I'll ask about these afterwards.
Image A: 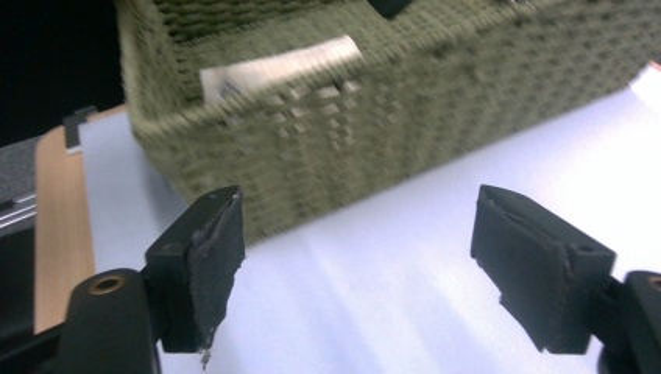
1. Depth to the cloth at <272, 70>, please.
It's 28.8 cm away.
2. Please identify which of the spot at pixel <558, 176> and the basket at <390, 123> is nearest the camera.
The basket at <390, 123>, it seems.
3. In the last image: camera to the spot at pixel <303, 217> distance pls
I'd say 22.8 cm.
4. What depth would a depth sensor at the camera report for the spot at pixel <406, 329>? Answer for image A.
Approximately 19.7 cm.
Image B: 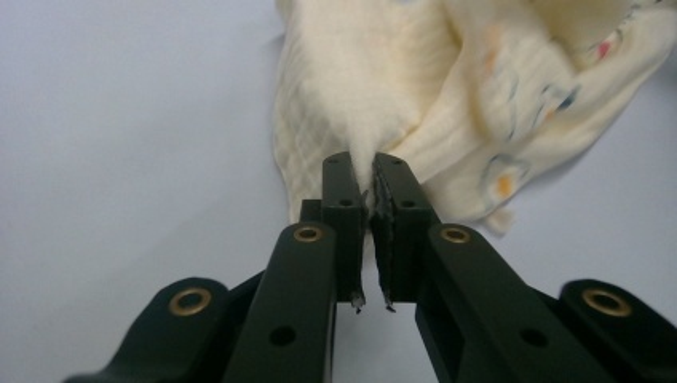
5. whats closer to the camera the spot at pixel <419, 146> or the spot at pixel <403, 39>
That's the spot at pixel <419, 146>.
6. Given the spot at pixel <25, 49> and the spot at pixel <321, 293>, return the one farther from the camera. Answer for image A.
My answer is the spot at pixel <25, 49>.
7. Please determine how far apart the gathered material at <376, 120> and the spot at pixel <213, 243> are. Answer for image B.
Around 7.6 cm, point to point.
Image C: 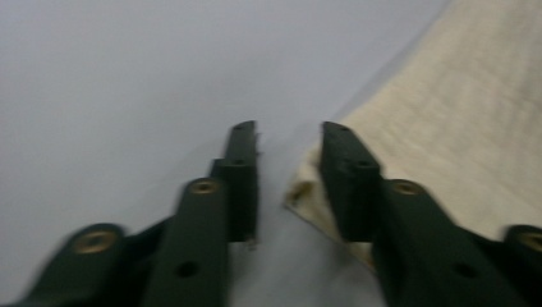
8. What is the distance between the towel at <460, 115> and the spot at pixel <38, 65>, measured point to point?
Approximately 19.0 cm.
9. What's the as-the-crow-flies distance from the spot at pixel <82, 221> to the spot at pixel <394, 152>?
11.6 cm
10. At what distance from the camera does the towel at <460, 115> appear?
Estimated at 11.5 cm.
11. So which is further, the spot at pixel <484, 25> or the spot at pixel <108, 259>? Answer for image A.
The spot at pixel <108, 259> is further away.
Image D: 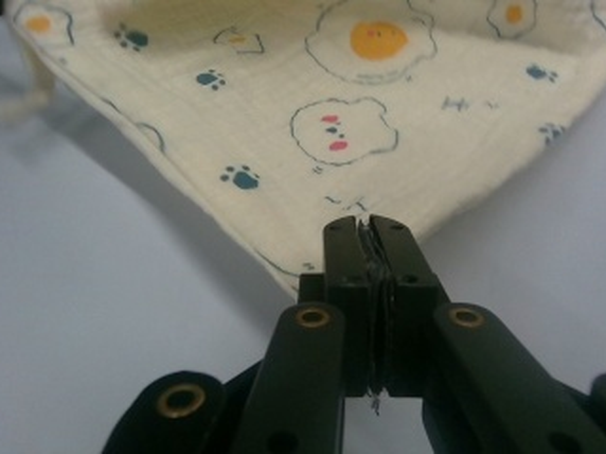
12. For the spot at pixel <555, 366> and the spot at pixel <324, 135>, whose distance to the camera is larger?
The spot at pixel <324, 135>, it's more distant.
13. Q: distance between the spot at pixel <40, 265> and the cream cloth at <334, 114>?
Estimated: 15.2 cm.
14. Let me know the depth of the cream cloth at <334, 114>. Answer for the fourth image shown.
Its depth is about 19.6 cm.
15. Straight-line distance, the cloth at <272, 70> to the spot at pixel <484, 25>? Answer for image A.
Best guess: 17.8 cm.
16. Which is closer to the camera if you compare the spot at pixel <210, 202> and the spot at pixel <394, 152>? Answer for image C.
The closer one is the spot at pixel <210, 202>.
